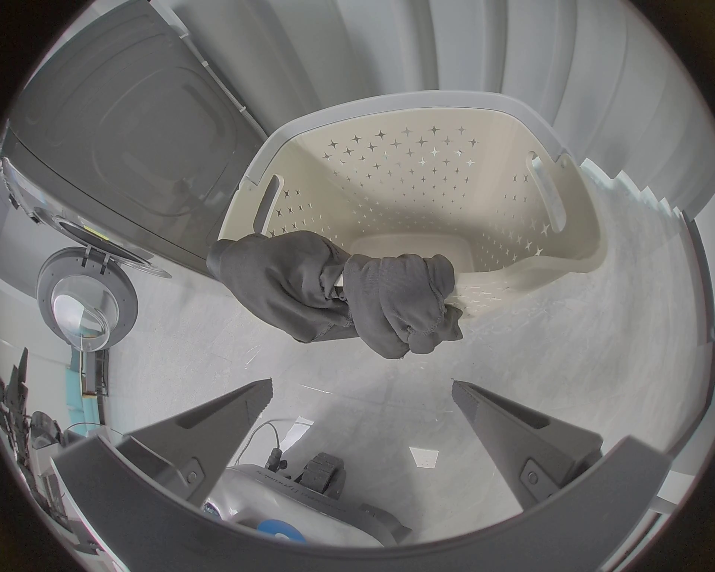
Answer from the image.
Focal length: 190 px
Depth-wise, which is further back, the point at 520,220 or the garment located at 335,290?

the point at 520,220

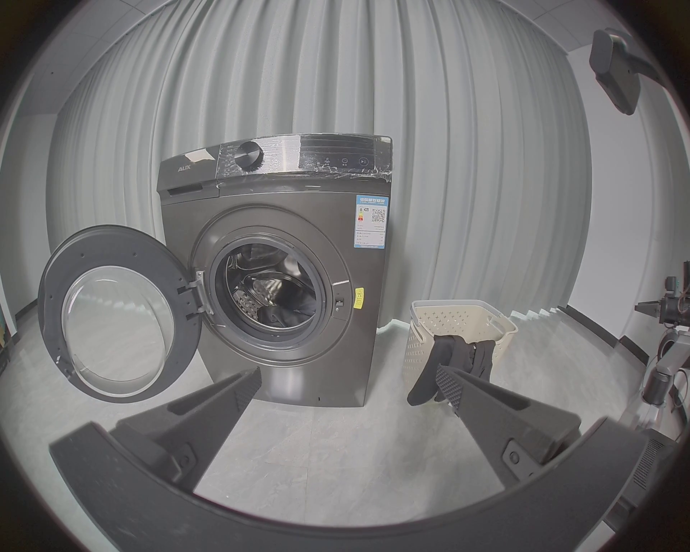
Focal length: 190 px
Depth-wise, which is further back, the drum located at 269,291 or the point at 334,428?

the drum located at 269,291

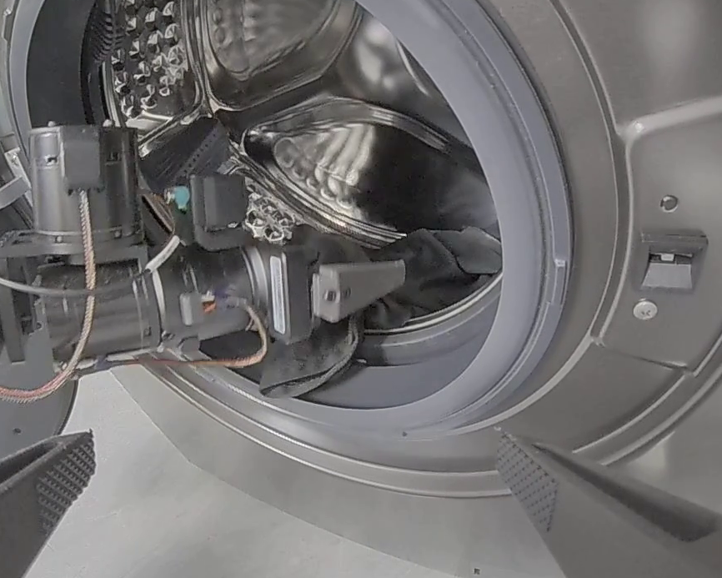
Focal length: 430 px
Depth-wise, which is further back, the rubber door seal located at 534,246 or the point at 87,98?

the point at 87,98

